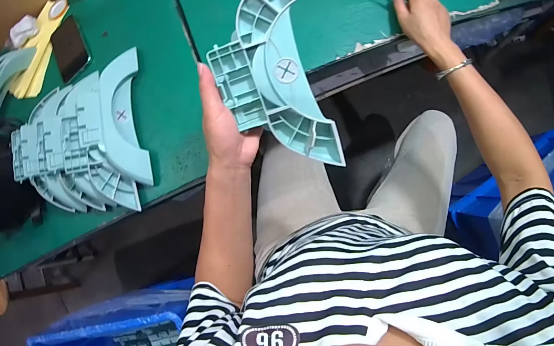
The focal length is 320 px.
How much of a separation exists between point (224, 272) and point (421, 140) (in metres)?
0.514

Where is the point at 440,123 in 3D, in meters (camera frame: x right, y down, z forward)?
(0.373, -0.115, 0.665)

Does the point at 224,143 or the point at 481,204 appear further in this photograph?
the point at 481,204

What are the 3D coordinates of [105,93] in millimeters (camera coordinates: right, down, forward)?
(-285, -134, 475)

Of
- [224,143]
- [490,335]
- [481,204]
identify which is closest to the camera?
[490,335]

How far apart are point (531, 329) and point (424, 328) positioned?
0.098 meters

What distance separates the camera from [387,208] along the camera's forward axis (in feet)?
2.052

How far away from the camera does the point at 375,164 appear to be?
3.852 feet

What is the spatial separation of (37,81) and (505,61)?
1621mm

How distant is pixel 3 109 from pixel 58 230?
375mm

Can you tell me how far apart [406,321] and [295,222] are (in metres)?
0.404

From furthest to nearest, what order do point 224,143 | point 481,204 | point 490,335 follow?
1. point 481,204
2. point 224,143
3. point 490,335

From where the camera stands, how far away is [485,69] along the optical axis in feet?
3.665

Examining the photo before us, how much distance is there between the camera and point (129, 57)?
0.509 m

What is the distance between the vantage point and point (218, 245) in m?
0.395

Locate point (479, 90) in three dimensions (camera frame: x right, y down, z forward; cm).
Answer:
(26.8, -11.2, 35.6)

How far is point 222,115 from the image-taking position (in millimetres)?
347

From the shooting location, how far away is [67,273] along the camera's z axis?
134.4 centimetres

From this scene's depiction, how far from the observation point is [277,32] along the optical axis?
1.110 ft

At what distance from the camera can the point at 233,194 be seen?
37.8 centimetres

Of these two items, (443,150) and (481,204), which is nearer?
(443,150)

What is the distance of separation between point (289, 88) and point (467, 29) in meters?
0.552

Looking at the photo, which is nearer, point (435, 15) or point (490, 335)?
point (490, 335)
